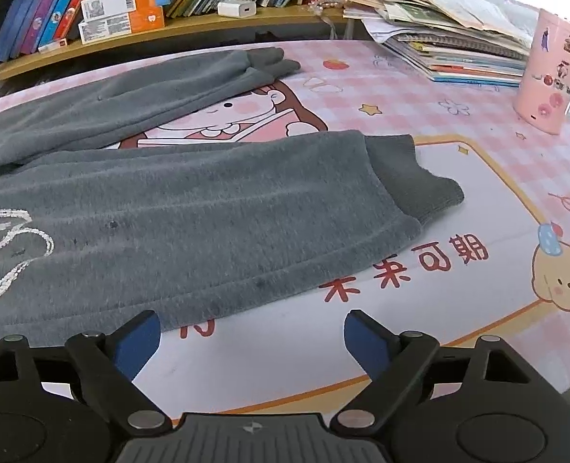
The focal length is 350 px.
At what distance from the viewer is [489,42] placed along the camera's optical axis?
0.42m

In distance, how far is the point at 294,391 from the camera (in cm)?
16.9

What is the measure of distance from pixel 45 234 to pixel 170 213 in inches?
3.90

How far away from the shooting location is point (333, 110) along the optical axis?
0.36m

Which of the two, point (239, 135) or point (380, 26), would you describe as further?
point (380, 26)

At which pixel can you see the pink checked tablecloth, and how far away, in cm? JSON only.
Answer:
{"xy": [478, 113], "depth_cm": 38.9}

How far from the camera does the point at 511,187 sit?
29.0cm

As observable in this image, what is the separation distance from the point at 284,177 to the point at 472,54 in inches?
15.66

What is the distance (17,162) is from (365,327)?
1.094 feet

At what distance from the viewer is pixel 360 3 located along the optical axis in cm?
51.4

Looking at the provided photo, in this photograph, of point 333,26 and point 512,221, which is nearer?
point 512,221

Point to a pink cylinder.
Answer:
(551, 70)

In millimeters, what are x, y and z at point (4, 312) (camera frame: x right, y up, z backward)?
(-180, -54, -175)

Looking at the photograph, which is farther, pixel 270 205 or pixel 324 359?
pixel 270 205

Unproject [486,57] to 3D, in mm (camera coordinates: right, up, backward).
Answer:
(314, 260, -434)

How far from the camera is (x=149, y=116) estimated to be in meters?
0.33

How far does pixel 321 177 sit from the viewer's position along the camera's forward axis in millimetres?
260

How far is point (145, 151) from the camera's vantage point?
287 mm

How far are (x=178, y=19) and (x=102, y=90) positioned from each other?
0.26m
